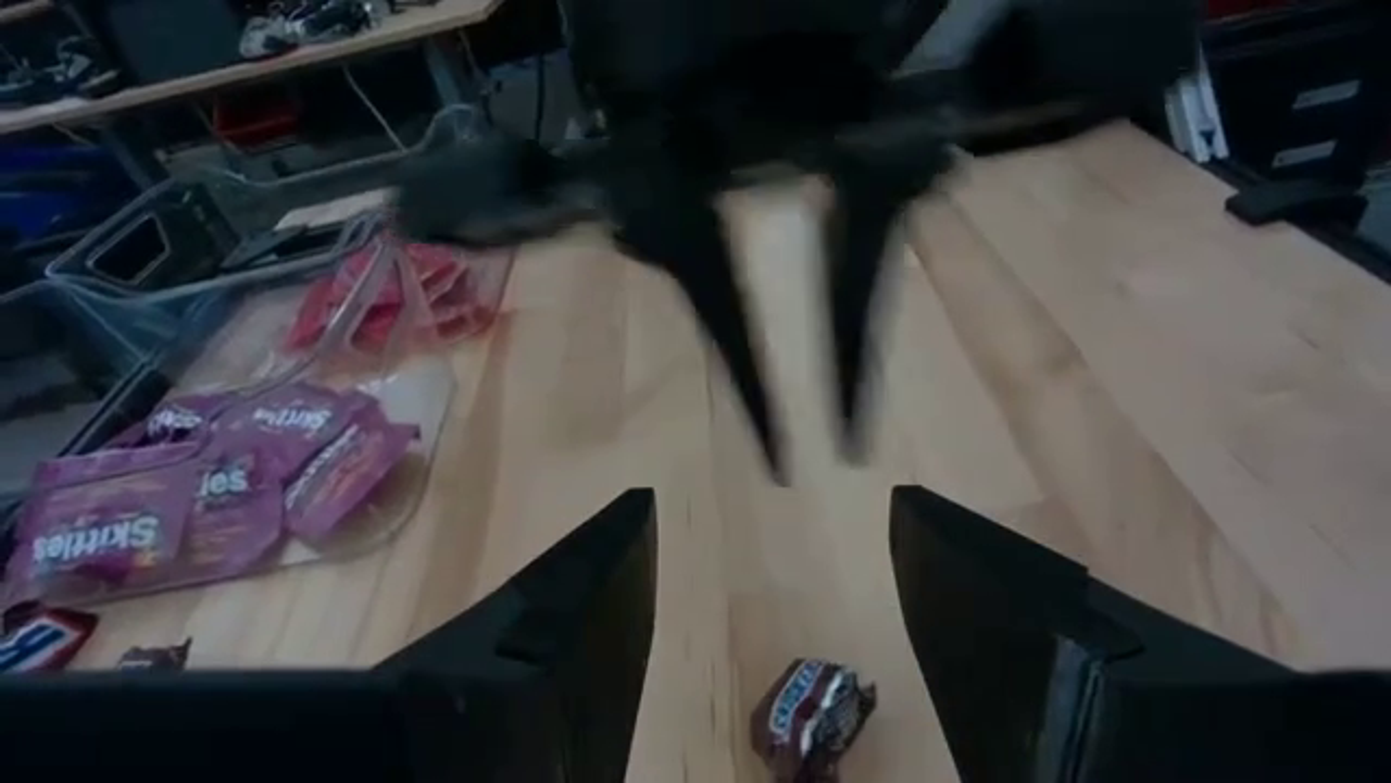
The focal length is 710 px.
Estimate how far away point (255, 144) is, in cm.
297.1
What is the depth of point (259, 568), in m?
0.342
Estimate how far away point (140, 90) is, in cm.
205.0
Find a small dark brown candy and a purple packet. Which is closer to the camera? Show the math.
Small dark brown candy: pixel (813, 710), depth: about 21.5 cm
Purple packet: pixel (327, 492), depth: about 35.0 cm
Comparison: 21.5 < 35.0
Closer: small dark brown candy
